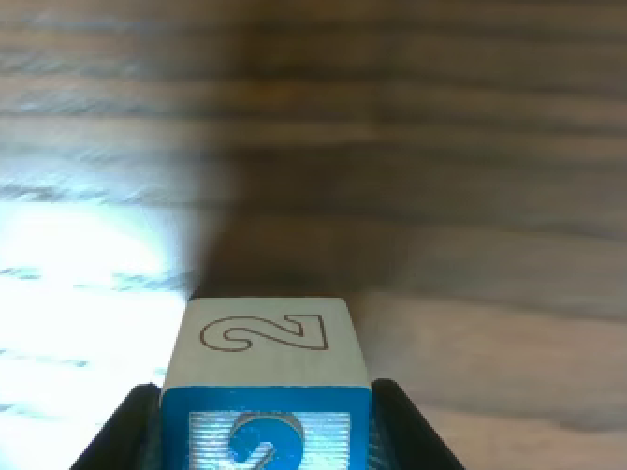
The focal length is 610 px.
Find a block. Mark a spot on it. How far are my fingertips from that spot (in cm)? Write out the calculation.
Where the fingertips would meet: pixel (253, 430), depth ≈ 9.5 cm
Block: pixel (266, 397), depth ≈ 7.8 cm
Ahead = object depth - fingertip depth = 7.8 - 9.5 = -1.7 cm
Right of the fingertips ≈ 0.2 cm
Down from the fingertips ≈ -1.0 cm
Total distance = √(ahead² + right² + down²) = √((-1.7)² + 0.2² + (-1.0)²) = 2.0 cm
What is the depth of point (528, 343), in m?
0.118
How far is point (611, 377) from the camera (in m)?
0.121
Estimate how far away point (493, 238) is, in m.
0.110
